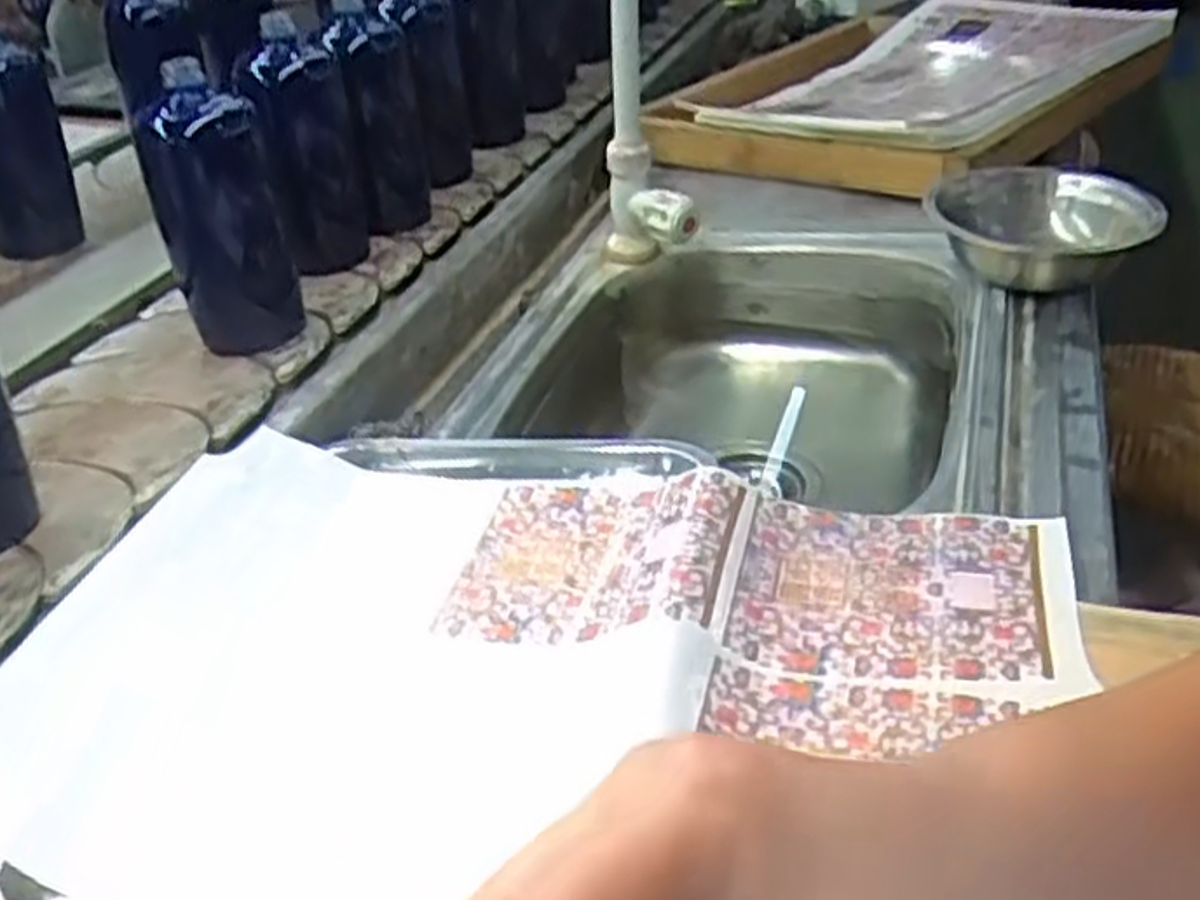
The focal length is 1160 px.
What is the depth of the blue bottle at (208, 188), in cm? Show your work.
Edge pixels: (173, 57), (255, 356)
Real size ~ 21.9 cm
Size in the image = sqrt((255 - 173)**2 + (356 - 57)**2) = 310 px
Depth = focal length * real size / size in the image = 1160 * 21.9 / 310 = 81.9 cm
